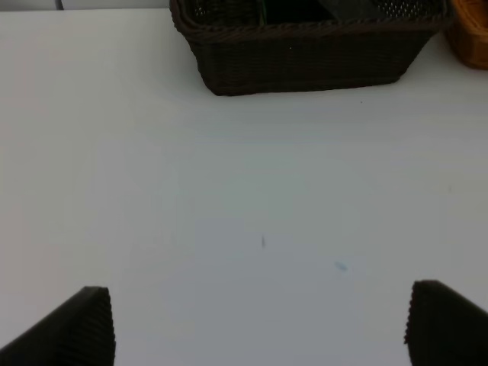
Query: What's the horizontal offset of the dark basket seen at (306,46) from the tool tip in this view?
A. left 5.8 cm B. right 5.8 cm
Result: B
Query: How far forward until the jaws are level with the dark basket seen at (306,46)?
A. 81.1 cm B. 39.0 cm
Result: B
